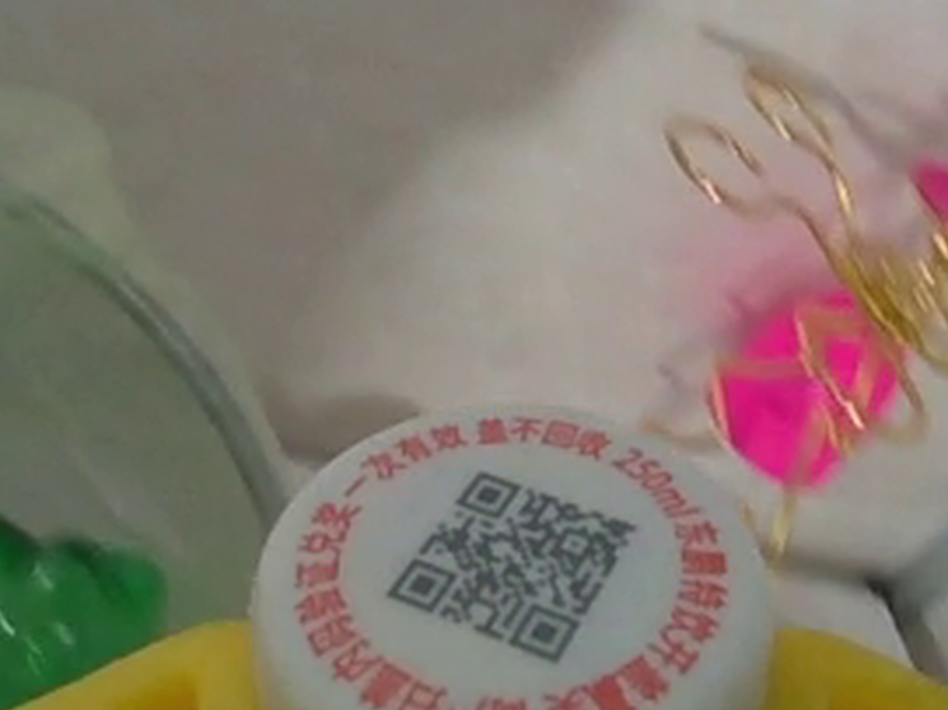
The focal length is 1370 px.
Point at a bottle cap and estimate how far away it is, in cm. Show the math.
Location: (515, 627)
Edge pixels: (264, 701), (768, 645)
Size in pixels = √((768 - 264)² + (701 - 645)²) = 507 px
Actual size ≈ 2.8 cm
Distance = focal length × actual size / size in pixels = 1370 × 2.8 / 507 = 7.6 cm
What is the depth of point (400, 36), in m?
0.586
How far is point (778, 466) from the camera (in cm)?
71.9
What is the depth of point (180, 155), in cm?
60.8
